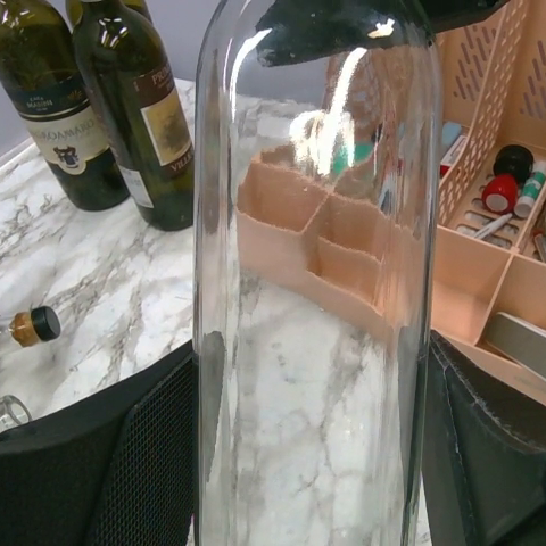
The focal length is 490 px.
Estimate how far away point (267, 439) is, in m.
0.104
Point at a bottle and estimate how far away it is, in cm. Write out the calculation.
Pixel: (121, 56)
Edges: (106, 124), (178, 97)
Apparent span = √((178 − 106)² + (124 − 97)²) = 77 px
True span ≈ 6.7 cm
Depth = focal length × true span ÷ apparent span = 490 × 6.7 ÷ 77 = 42.6 cm
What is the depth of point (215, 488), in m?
0.107
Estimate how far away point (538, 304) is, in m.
0.391
